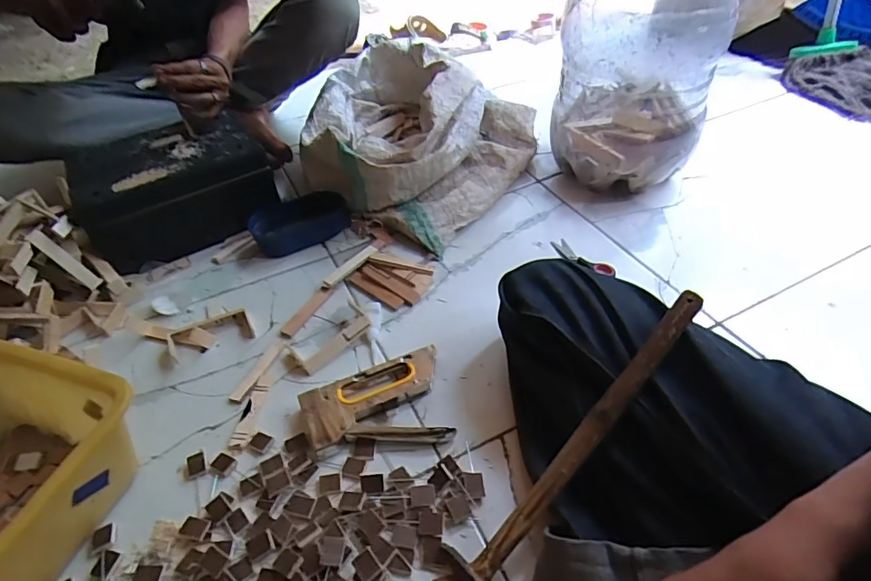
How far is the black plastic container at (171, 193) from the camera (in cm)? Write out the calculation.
Edge pixels: (72, 219), (265, 155)
True size ≈ 34.6 cm
Size in pixels = sqrt((265 - 72)^2 + (219 - 155)^2) = 203 px
Focal length ≈ 500 px
Depth = focal length * true size / size in pixels = 500 * 34.6 / 203 = 85.2 cm
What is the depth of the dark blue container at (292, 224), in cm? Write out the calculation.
Edge pixels: (254, 238), (347, 205)
True size ≈ 16.3 cm
Size in pixels = sqrt((347 - 254)^2 + (238 - 205)^2) = 99 px
Depth = focal length * true size / size in pixels = 500 * 16.3 / 99 = 82.3 cm
